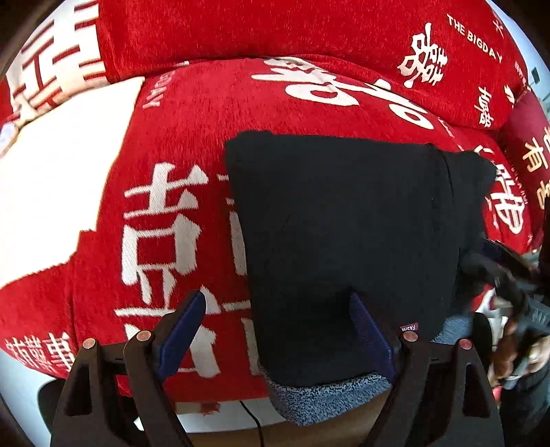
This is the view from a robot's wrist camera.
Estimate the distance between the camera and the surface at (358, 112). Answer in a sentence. In camera coordinates, the surface at (358, 112) has a depth of 26.0 cm.
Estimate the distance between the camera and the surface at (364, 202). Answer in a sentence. In camera coordinates, the surface at (364, 202) has a depth of 13.0 cm.
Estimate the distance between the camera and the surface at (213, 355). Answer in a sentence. In camera coordinates, the surface at (213, 355) has a depth of 14.7 cm.
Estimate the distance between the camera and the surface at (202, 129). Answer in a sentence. In camera coordinates, the surface at (202, 129) has a depth of 20.8 cm.
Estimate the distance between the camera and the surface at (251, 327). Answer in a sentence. In camera coordinates, the surface at (251, 327) has a depth of 15.5 cm.
